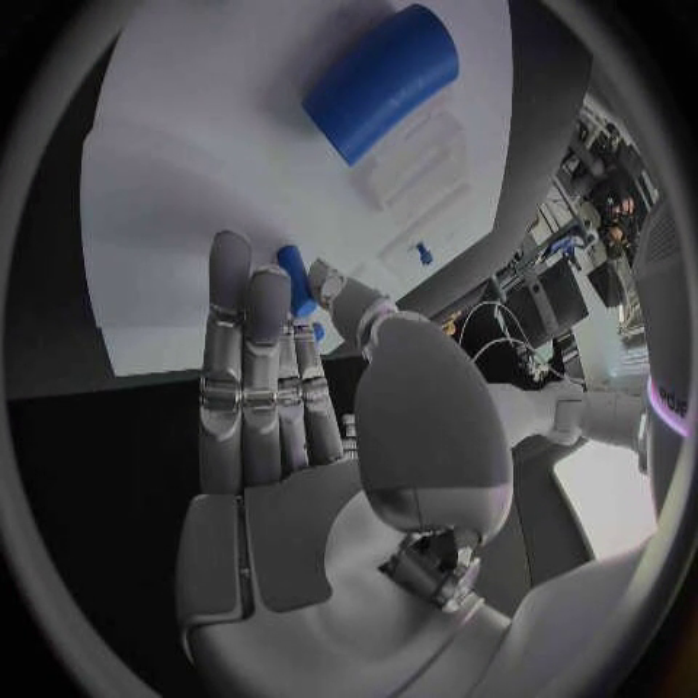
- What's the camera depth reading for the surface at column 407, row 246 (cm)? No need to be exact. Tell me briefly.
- Roughly 20 cm.
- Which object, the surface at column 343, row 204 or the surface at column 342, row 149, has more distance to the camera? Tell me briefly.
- Probably the surface at column 343, row 204.
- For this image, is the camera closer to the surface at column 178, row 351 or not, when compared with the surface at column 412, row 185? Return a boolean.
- False
